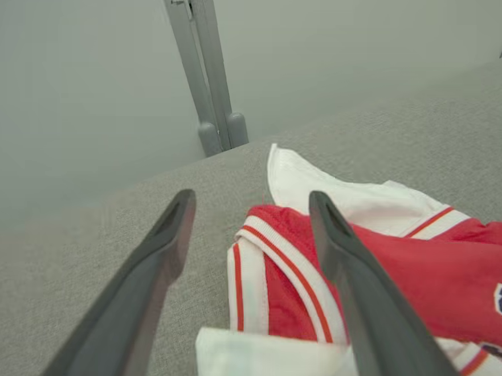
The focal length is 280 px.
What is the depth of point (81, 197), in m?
0.586
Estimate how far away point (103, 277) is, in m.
0.211
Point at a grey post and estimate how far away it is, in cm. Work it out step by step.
Location: (207, 74)
Edge pixels: (184, 72), (223, 62)
Apparent size = √((223 - 184)² + (72 - 62)²) = 40 px
True size ≈ 7.6 cm
Depth = focal length · true size / apparent size = 280 · 7.6 / 40 = 53.2 cm
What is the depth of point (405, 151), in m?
0.271
